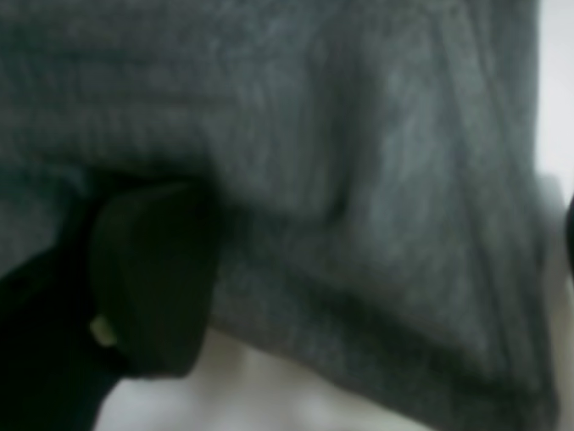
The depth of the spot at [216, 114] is 10.1 centimeters.
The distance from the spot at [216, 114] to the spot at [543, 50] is 8.3 centimeters.
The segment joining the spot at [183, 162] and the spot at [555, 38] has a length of 9.7 centimeters.
